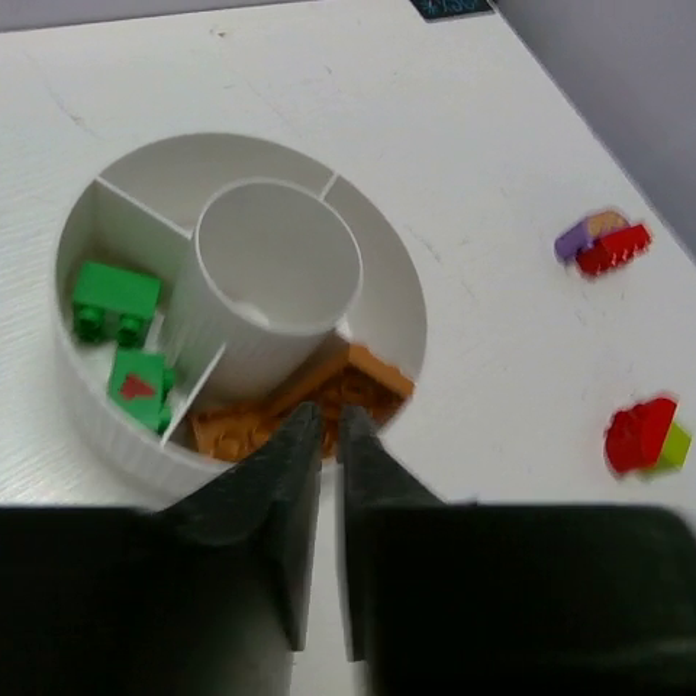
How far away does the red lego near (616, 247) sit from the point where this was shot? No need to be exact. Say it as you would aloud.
four hundred forty millimetres
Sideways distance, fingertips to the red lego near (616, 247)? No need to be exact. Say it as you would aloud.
two hundred eleven millimetres right
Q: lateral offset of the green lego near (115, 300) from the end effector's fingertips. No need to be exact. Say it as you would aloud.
ninety-one millimetres left
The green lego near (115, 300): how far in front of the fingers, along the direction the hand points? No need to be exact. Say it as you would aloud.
eighty millimetres
